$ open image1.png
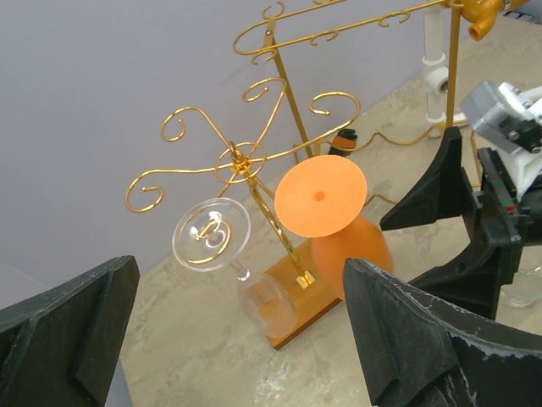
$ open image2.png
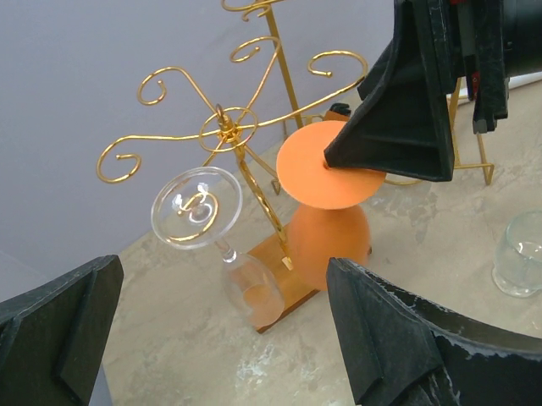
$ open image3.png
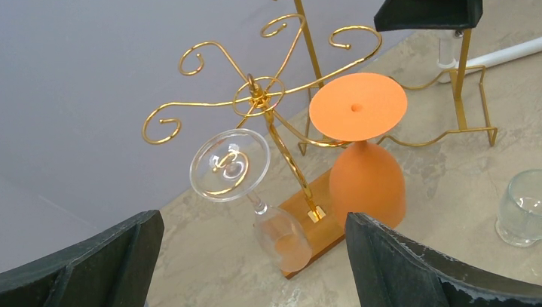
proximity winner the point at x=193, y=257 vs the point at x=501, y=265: point at x=501, y=265
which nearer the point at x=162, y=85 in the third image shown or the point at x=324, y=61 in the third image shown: point at x=162, y=85 in the third image shown
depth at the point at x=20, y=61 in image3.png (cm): 46
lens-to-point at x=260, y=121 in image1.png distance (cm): 71
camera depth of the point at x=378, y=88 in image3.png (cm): 27
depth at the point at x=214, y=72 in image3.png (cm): 61
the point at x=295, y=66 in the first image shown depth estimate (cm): 68
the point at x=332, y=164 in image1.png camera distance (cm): 31
